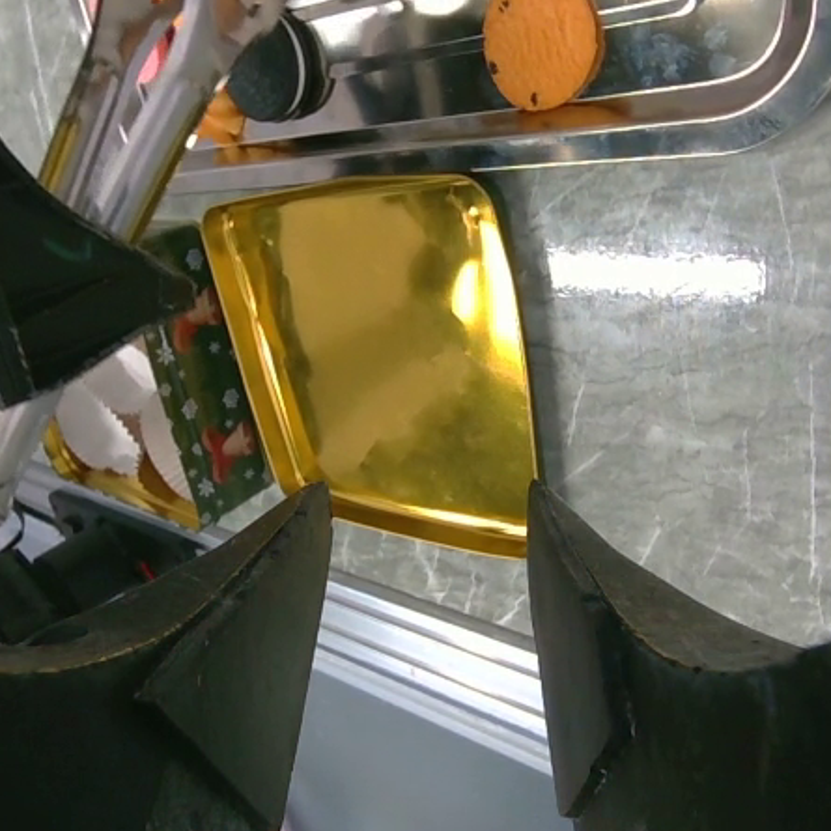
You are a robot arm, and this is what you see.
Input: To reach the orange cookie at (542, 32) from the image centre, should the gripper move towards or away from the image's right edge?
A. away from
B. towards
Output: B. towards
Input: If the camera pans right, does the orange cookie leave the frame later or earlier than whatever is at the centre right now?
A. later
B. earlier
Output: A. later
